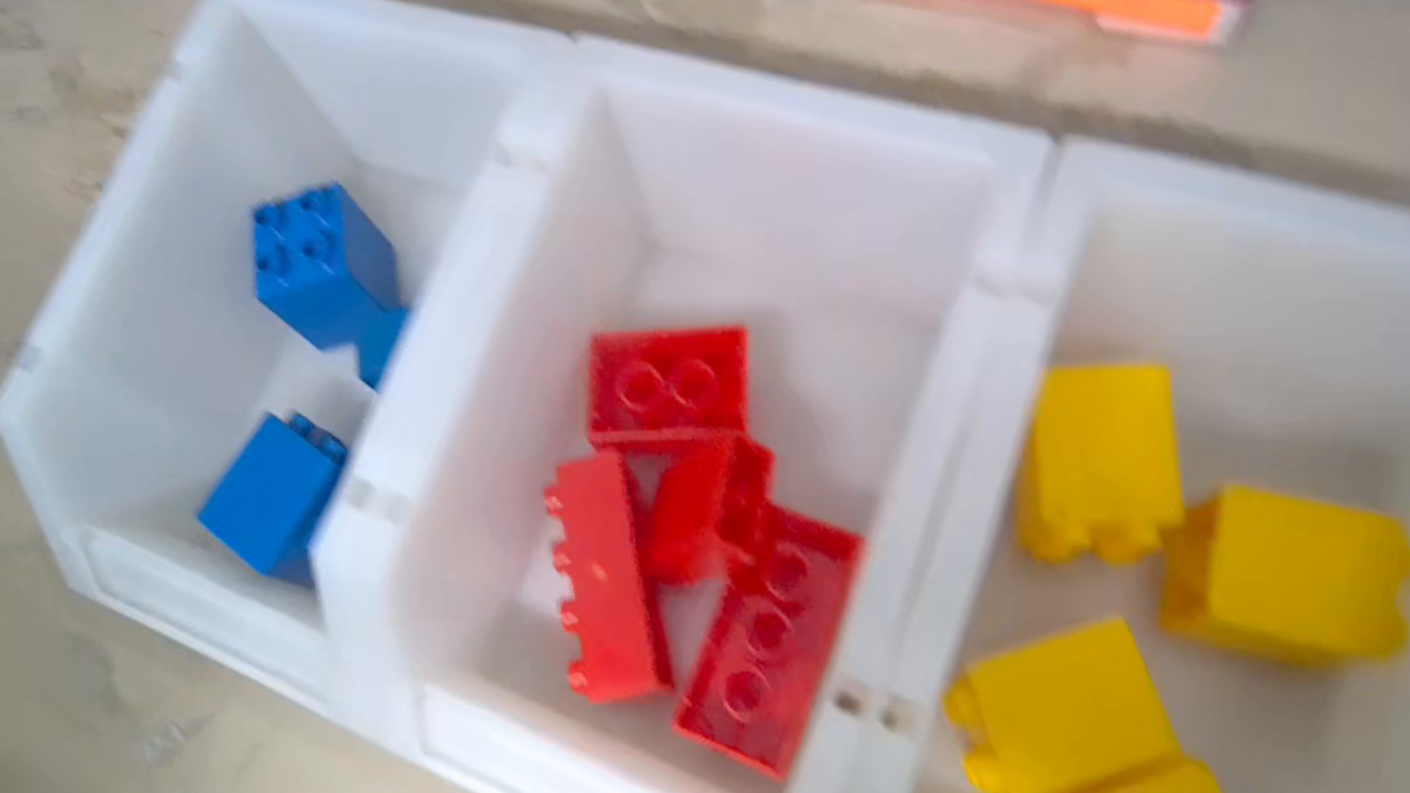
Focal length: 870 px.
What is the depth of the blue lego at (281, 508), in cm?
25.4
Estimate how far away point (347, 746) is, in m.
0.278
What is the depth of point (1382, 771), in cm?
19.2
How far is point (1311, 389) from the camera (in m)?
0.215
